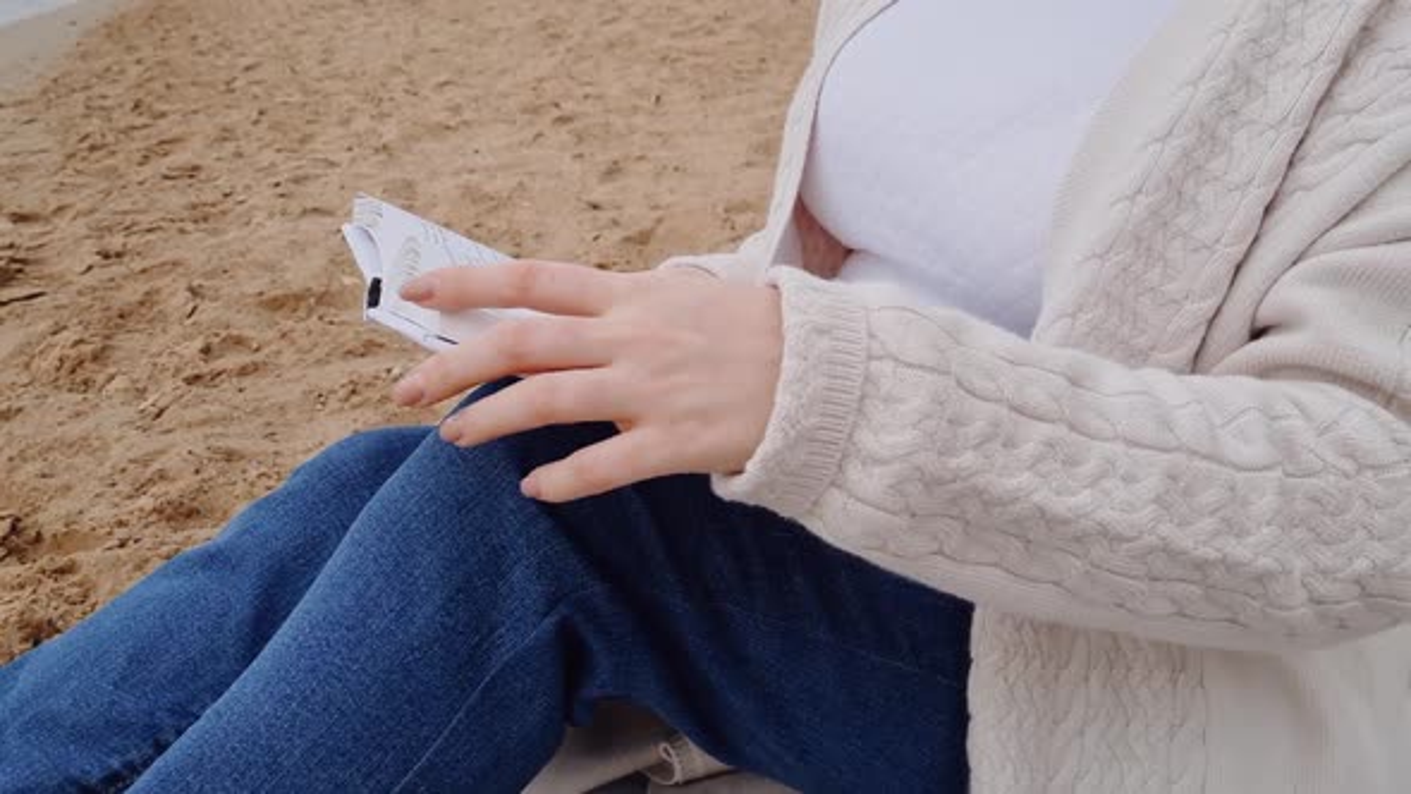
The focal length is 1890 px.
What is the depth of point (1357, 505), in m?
0.87
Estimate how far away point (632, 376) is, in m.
0.88
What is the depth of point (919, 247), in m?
1.07
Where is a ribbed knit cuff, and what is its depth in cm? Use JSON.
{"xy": [807, 398], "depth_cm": 84.2}
